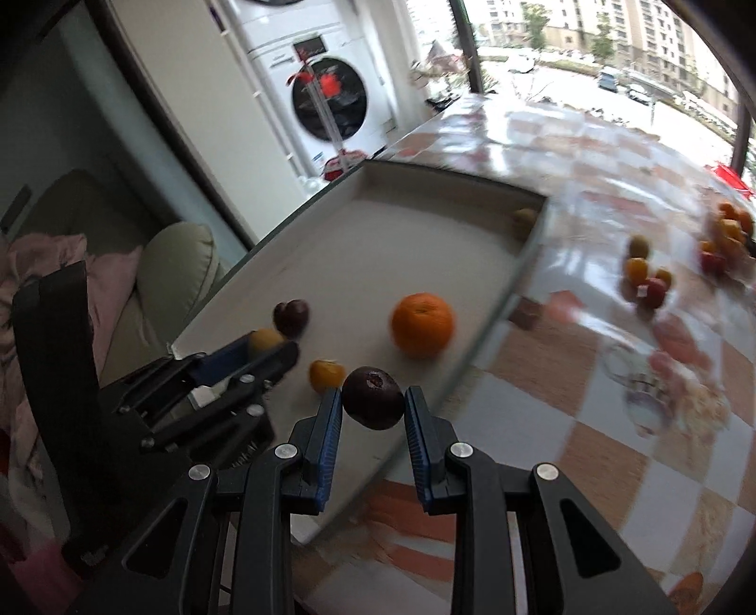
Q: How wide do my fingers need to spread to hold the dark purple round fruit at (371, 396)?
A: 0.028 m
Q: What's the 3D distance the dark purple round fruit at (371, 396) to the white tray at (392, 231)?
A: 0.184 m
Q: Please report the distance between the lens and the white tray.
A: 0.256 m
